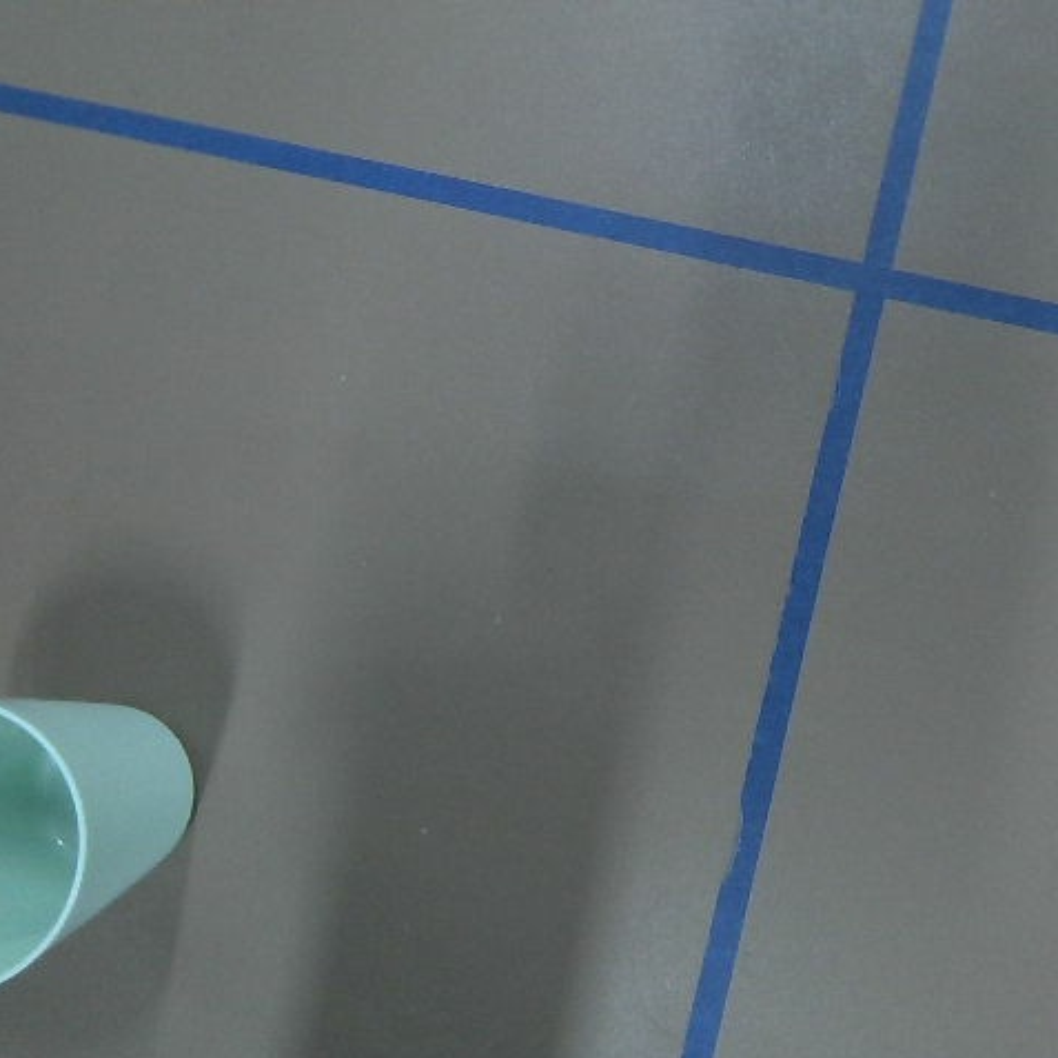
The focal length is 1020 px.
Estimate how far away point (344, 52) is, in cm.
36.3
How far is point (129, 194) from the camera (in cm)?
36.3
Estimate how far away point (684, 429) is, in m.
0.35
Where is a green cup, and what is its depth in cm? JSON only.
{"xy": [52, 799], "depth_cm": 34.5}
